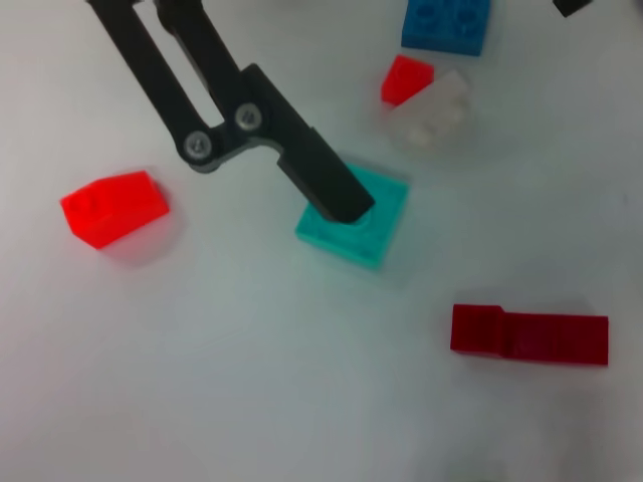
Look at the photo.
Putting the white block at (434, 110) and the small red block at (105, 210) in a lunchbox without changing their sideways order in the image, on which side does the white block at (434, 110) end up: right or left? right
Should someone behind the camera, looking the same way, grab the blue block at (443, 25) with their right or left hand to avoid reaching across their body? right
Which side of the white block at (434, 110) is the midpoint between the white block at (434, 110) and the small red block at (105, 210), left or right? left
